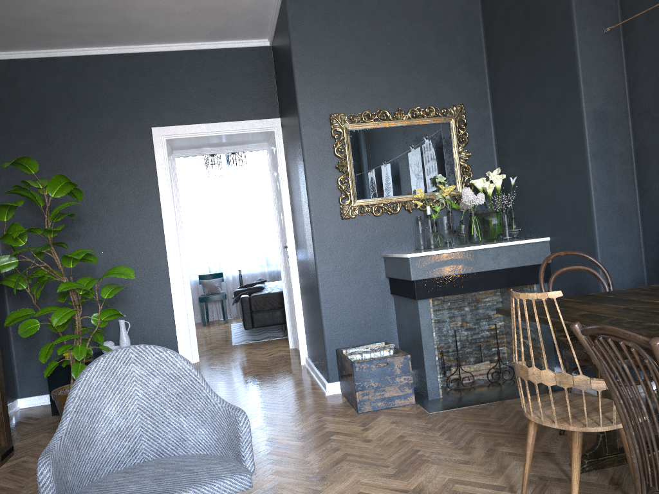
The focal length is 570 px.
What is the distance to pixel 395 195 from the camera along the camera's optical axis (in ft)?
13.9

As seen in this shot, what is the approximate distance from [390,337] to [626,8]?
2.58 meters

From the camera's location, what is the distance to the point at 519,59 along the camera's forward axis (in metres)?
3.92

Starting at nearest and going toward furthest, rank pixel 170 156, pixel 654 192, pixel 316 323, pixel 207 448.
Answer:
pixel 207 448
pixel 654 192
pixel 316 323
pixel 170 156

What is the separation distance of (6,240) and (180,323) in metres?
1.72

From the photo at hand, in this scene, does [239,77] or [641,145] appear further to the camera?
[239,77]

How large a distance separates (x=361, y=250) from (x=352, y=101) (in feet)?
3.61

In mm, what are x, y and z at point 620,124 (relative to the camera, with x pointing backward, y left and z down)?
(-3359, -1710, -775)

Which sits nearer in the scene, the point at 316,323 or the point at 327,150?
the point at 327,150

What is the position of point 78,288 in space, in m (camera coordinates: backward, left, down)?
(-3.91, 1.72, 0.22)

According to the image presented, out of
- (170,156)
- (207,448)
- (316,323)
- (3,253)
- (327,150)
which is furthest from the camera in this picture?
(170,156)

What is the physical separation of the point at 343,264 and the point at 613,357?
9.16 ft

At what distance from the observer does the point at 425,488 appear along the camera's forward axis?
8.10ft

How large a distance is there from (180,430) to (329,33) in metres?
3.13

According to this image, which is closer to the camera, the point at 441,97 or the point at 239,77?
the point at 441,97

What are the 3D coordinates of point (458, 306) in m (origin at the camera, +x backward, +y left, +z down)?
(-4.30, -0.97, 0.38)

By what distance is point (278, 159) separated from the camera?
5229mm

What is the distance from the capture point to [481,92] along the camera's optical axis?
438 centimetres

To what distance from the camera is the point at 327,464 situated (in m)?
2.85

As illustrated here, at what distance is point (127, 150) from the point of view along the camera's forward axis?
16.4 ft

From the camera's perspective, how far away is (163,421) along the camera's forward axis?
2060mm

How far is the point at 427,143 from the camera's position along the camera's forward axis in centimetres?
428

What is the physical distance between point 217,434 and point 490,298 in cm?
286
